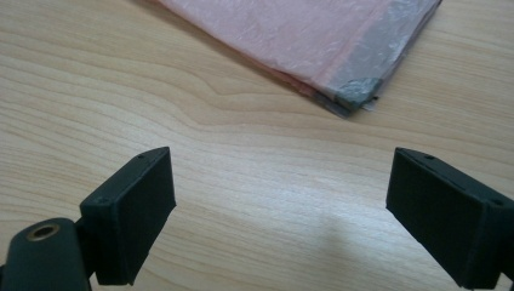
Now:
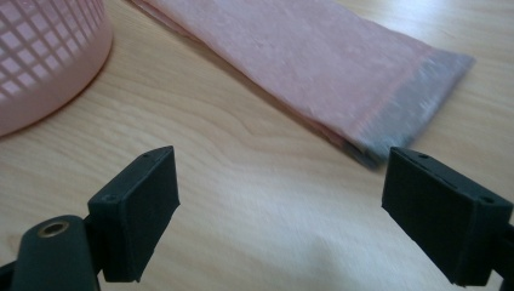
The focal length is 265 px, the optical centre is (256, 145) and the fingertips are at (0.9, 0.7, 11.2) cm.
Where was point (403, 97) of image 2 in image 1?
[371, 39]
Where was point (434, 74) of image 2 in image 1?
[403, 13]
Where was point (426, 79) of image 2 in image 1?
[394, 18]
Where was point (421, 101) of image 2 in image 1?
[390, 41]
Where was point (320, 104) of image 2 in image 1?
[287, 54]
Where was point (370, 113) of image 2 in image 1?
[338, 58]
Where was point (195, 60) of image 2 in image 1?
[152, 22]
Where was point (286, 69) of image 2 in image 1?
[248, 20]
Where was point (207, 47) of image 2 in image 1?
[163, 7]
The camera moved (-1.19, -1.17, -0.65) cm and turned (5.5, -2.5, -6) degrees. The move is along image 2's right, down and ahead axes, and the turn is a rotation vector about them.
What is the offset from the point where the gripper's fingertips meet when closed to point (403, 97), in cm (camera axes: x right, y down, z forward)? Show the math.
Same point in image 1: (371, 39)
Lens distortion: small
Without the rotation = (371, 39) rotated by (-5.5, 2.5, 6) degrees = (390, 78)
Shift in y = 78 - 97 = -19 px
Pixels from centre = 78 - 145 = -67 px
Depth = (focal length · move down - pixels from centre · move ahead) / shift = (265 · (-1.17) - (-67) · (-0.65)) / (-19) = (-310.05 - 43.55) / (-19) = -353.6 / (-19) = 18.6 cm
Right of the camera = (x - centre x) · depth / focal length = (403 - 256) · 18.6 / 265 = 10.3 cm
Down from the camera = (y - centre y) · depth / focal length = (97 - 145) · 18.6 / 265 = -3.4 cm
From the fingertips = (right, down, depth) - fingertips = (10.3, -3.4, 18.6) - (0.9, 0.7, 11.2) = (9.4, -4.1, 7.4) cm
If I closed now, would that point be between the fingertips? no
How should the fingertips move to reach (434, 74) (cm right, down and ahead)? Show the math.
Same point in image 1: (403, 13)
Lens distortion: small, but the point shifts too little to triangulate reliably
Estimated depth ≈ 19.8 cm
Right of the camera ≈ 13.5 cm
Down from the camera ≈ -5.3 cm
From the fingertips = (right, down, depth) - fingertips = (13.5, -5.3, 19.8) - (0.9, 0.7, 11.2) = (12.6, -6.0, 8.6) cm
If I closed now, would that point be between the fingertips? no
